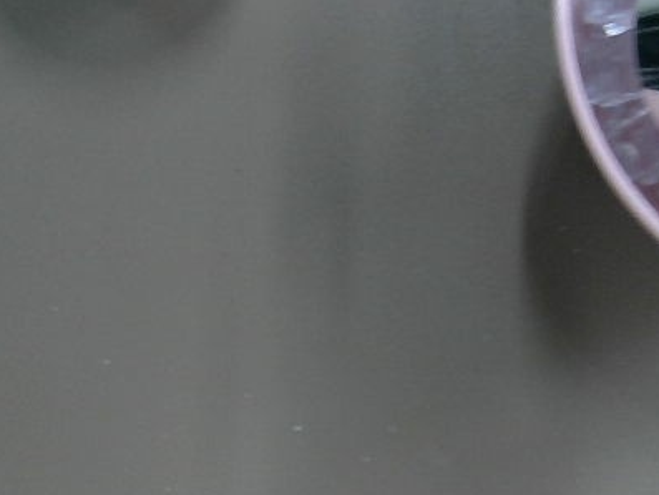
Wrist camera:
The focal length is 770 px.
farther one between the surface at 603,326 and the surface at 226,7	the surface at 226,7
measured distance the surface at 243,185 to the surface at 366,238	6 cm
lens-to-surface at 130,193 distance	35 cm
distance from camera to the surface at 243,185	34 cm
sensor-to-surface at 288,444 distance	33 cm
